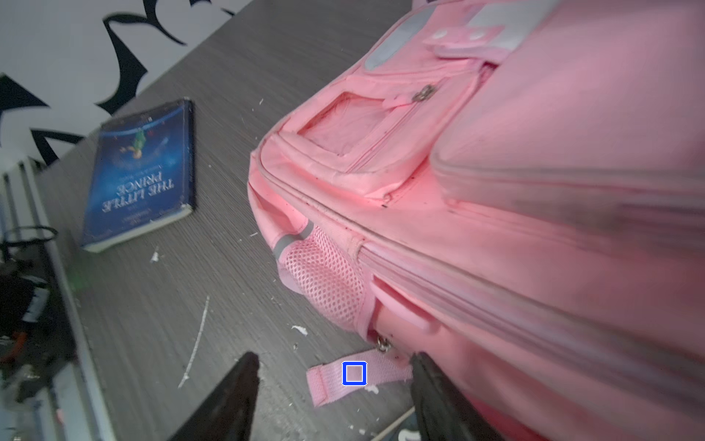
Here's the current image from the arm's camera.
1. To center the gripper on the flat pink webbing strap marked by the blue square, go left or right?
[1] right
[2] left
1
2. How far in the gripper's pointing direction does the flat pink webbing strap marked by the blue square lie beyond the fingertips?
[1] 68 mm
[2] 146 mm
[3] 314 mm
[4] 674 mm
1
